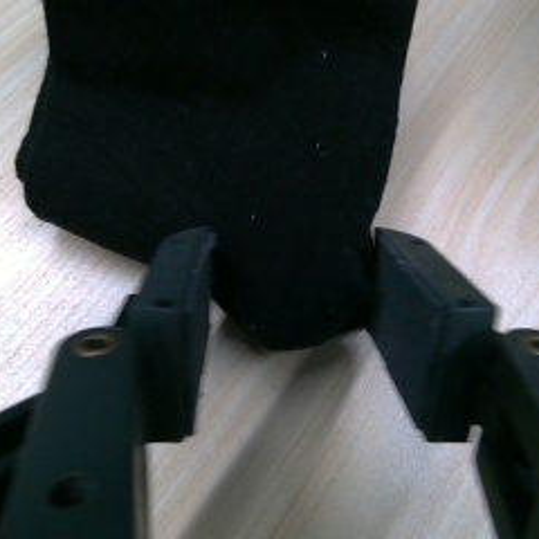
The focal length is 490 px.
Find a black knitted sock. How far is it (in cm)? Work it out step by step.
Location: (214, 122)
Edge pixels: (32, 126), (383, 180)
Size in pixels = √((383 − 32)² + (180 − 126)²) = 355 px
True size ≈ 7.7 cm
Depth = focal length × true size ÷ size in pixels = 490 × 7.7 ÷ 355 = 10.6 cm
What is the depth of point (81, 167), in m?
0.106
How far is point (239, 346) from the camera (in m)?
0.115
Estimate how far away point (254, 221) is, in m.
0.100
